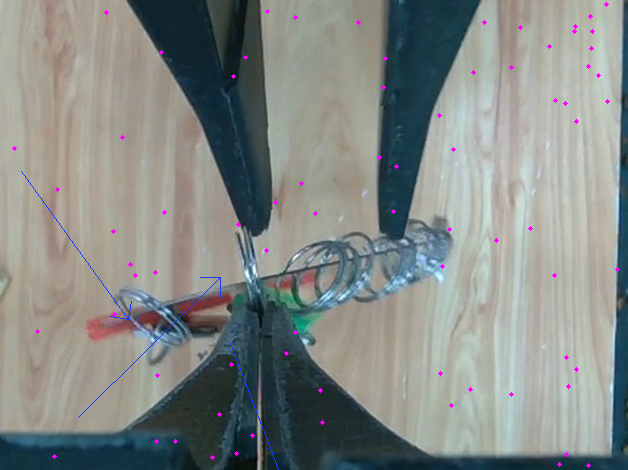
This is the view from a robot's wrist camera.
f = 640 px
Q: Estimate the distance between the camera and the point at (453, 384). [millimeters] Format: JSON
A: {"value_mm": 392}
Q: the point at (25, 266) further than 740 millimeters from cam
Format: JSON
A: {"value": false}
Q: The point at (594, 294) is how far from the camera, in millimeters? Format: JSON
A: {"value_mm": 381}
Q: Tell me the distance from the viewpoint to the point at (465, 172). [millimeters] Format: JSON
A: {"value_mm": 394}
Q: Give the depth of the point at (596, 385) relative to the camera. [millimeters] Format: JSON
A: {"value_mm": 379}
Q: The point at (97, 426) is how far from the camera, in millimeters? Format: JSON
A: {"value_mm": 429}
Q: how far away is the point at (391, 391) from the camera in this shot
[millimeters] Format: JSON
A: {"value_mm": 397}
